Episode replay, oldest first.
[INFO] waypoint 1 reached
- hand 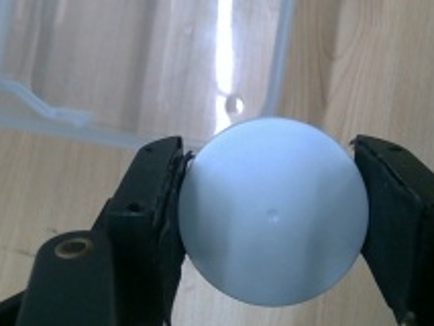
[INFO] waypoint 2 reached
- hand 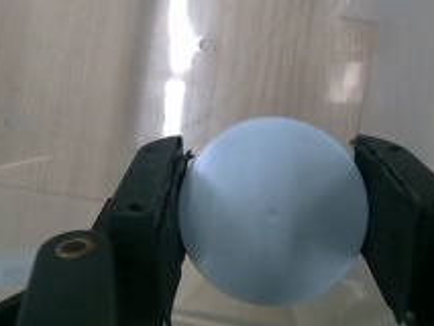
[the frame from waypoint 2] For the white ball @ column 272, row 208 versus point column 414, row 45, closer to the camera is the white ball @ column 272, row 208.
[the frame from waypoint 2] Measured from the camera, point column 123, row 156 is 0.190 metres away.
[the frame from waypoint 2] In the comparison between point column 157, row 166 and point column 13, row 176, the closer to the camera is point column 157, row 166.
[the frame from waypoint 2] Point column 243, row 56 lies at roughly 0.183 metres from the camera.
